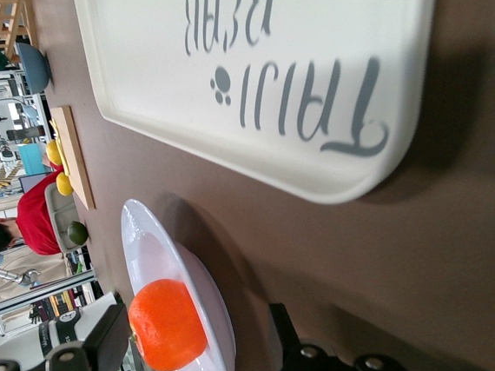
[request] Gust hitting the plate @ <154, 256> on its outward-facing side: would it move left or right in the photo?
[reply] right
[request] Which way should the plate @ <154, 256> slide to get farther from the centre of the photo, right or left?
[reply] left
[request] Of the left or right border of the picture, which does the orange @ <163, 318> sit away from?
[reply] right
